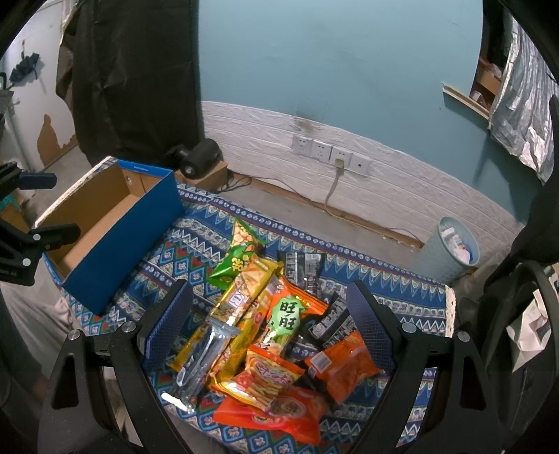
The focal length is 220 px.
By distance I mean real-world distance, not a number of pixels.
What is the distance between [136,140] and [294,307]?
2.834ft

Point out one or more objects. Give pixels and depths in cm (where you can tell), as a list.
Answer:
- green bag (238,258): 33.9 cm
- silver pack (206,349): 23.7 cm
- long yellow pack (241,300): 29.8 cm
- chair (524,279)
- orange-and-green pack (287,318): 27.8 cm

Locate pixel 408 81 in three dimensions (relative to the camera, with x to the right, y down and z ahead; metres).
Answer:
(0.463, -0.486, 0.491)

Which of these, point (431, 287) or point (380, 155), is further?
point (380, 155)

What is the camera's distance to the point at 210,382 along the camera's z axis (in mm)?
221

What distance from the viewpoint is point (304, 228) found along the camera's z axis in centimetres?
96.3

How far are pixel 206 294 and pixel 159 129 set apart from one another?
795 mm

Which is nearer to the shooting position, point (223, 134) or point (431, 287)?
point (431, 287)

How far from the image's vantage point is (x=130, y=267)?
34.5cm

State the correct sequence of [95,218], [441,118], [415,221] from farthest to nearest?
1. [415,221]
2. [441,118]
3. [95,218]

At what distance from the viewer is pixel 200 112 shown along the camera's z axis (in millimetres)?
952

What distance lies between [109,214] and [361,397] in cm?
68.4

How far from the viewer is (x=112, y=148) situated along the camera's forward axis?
2.173 ft

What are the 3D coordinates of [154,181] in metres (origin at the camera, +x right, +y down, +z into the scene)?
(-0.266, -0.102, 0.439)

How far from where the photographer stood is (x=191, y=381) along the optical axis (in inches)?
8.40

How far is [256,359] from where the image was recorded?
0.23 metres

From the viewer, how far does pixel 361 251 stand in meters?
0.89

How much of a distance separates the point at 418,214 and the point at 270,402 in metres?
0.94
